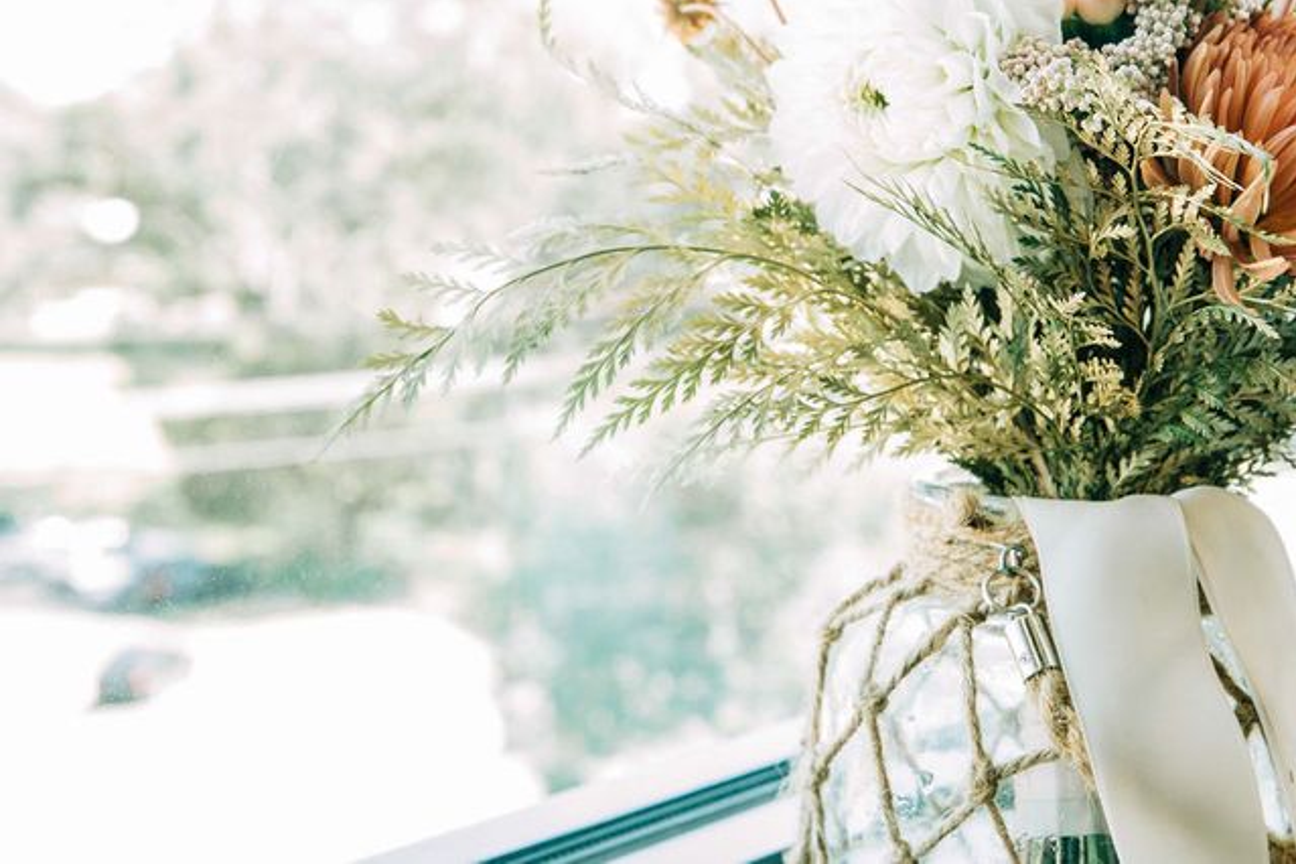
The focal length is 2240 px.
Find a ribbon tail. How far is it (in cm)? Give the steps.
Pixel: (1146, 682)
Edge pixels: (1086, 504), (1207, 860)
Size in the image = sqrt((1207 - 1086)**2 + (860 - 504)**2) = 376 px
Real size ~ 10.3 cm
Depth = focal length * real size / size in the image = 2240 * 10.3 / 376 = 61.4 cm
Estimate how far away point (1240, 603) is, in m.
0.631
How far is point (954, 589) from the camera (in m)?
0.647
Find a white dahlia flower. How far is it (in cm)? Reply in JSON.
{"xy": [909, 88], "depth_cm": 60.2}
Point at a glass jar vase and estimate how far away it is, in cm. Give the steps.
Pixel: (940, 716)
Edge pixels: (923, 485), (952, 858)
Size in the image = sqrt((952 - 923)**2 + (858 - 485)**2) = 374 px
Real size ~ 10.8 cm
Depth = focal length * real size / size in the image = 2240 * 10.8 / 374 = 64.7 cm
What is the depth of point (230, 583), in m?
0.774
